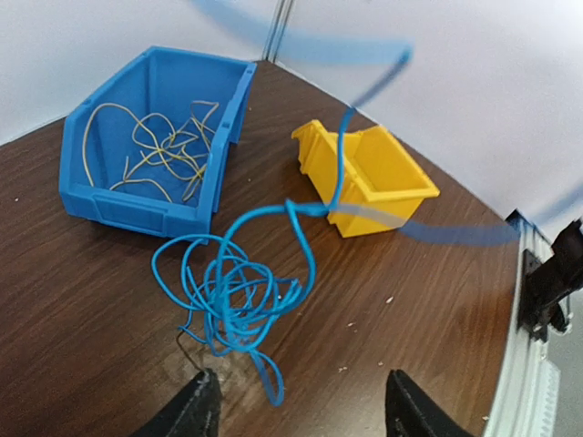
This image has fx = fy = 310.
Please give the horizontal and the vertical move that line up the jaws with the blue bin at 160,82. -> Left by 7.8 inches / up by 4.7 inches
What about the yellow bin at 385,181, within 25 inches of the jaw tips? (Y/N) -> Y
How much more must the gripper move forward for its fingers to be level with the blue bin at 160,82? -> 13.8 inches
